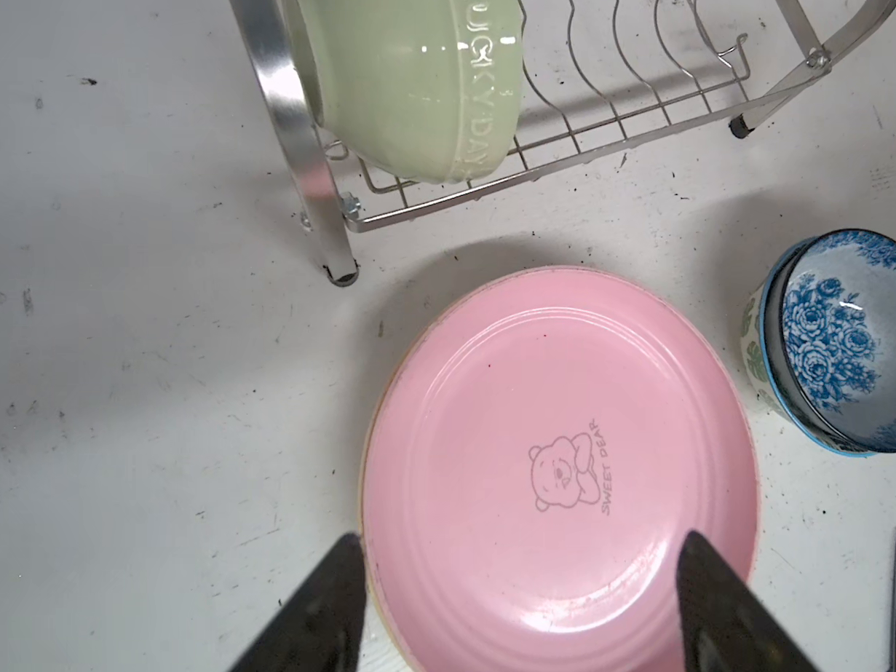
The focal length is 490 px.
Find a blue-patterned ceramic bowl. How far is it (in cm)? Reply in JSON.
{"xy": [867, 334], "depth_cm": 31.4}
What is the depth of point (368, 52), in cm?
16.6
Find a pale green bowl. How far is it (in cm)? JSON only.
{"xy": [402, 9], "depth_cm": 16.2}
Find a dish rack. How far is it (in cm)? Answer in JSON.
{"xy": [611, 16], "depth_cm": 37.0}
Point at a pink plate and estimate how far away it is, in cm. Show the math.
Pixel: (557, 446)
Endpoints: (362, 493), (758, 493)
Span in pixels = 758 - 362 = 396 px
Actual span ≈ 20.1 cm
Distance = focal length * actual span / span in pixels = 490 * 20.1 / 396 = 24.9 cm
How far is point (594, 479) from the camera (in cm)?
26.4
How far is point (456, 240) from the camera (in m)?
0.296
